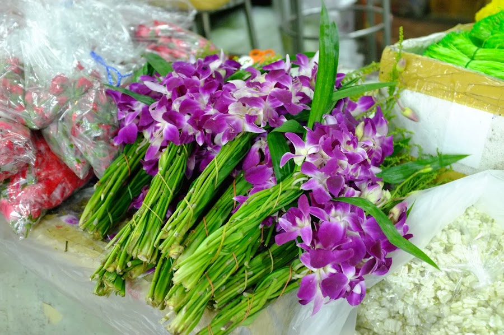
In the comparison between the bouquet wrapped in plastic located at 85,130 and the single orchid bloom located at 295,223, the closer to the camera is the single orchid bloom.
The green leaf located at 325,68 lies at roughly 82 cm from the camera.
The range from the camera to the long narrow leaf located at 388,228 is 74 cm.
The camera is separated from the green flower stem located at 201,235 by 79 cm.
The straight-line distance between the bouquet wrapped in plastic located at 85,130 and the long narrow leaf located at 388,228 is 47 cm.
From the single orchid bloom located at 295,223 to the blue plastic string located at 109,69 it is 46 cm.
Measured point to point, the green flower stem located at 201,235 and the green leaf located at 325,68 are 27 cm apart.
